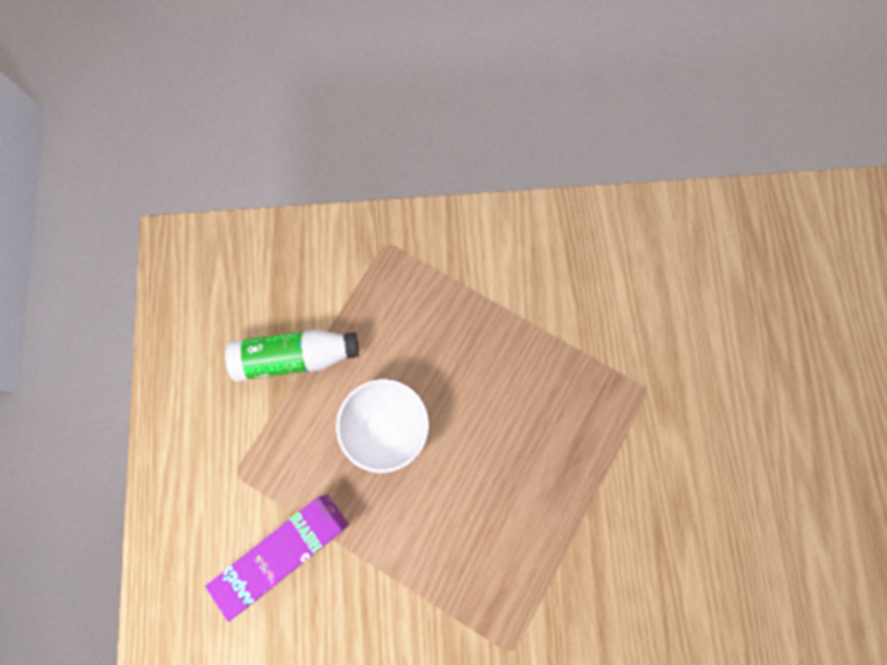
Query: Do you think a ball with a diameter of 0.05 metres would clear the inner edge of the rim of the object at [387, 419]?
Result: yes
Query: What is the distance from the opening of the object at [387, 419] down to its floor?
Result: about 0.05 metres
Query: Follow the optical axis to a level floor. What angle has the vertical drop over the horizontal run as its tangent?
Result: about 77°
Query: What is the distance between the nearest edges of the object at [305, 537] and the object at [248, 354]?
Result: about 0.14 metres
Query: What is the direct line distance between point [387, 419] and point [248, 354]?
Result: about 0.17 metres
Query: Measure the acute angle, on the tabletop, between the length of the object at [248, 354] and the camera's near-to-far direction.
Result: about 83°
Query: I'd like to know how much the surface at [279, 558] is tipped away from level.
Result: about 0°
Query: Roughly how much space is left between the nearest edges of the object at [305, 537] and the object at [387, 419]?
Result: about 0.05 metres
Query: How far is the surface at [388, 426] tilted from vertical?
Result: about 90°
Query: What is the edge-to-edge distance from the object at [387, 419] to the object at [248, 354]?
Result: about 0.04 metres
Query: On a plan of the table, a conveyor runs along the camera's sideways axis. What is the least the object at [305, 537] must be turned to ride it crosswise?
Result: about 52°
